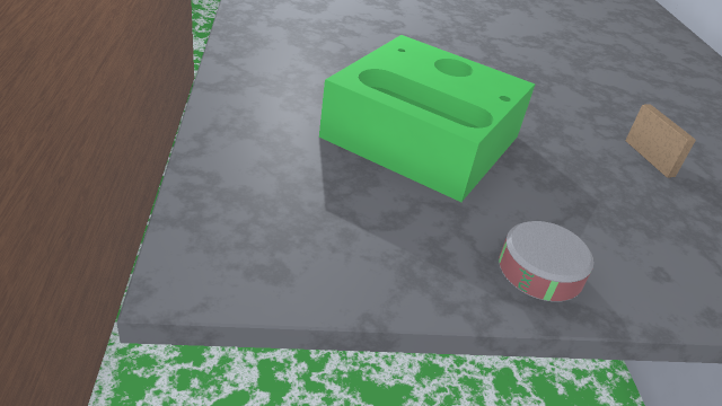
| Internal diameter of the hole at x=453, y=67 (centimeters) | 5.0 |
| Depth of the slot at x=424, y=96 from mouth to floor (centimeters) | 2.5 |
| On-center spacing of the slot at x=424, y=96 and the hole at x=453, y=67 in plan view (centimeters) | 9.9 |
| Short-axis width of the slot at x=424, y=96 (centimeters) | 5.3 |
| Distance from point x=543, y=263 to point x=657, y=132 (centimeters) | 34.3 |
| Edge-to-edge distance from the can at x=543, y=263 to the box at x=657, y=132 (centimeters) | 25.1 |
